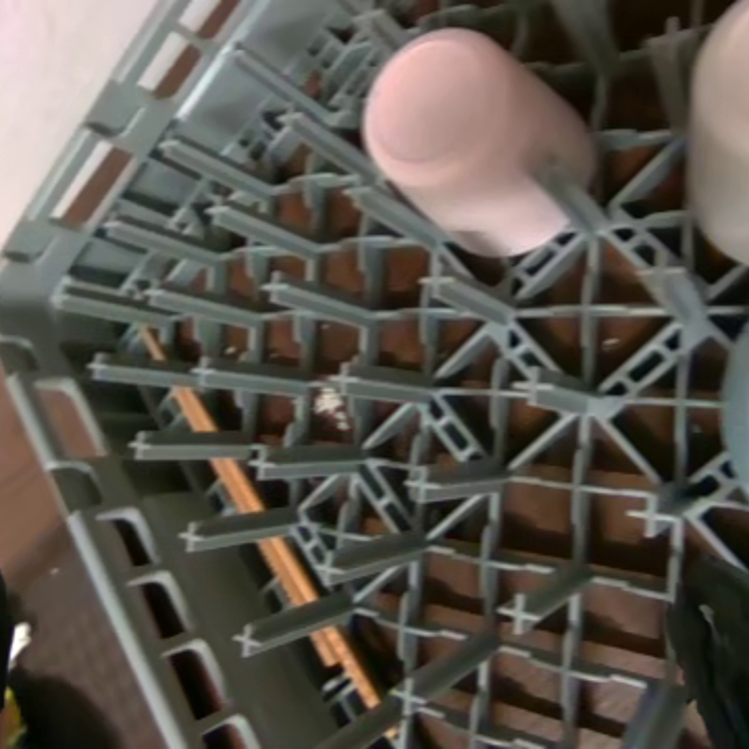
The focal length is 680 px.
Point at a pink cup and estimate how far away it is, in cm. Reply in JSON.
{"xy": [469, 121], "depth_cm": 22.9}
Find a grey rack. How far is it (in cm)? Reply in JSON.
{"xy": [302, 238], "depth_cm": 36.6}
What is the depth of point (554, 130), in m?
0.251
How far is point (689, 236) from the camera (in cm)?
26.6
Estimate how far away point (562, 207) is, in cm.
25.3
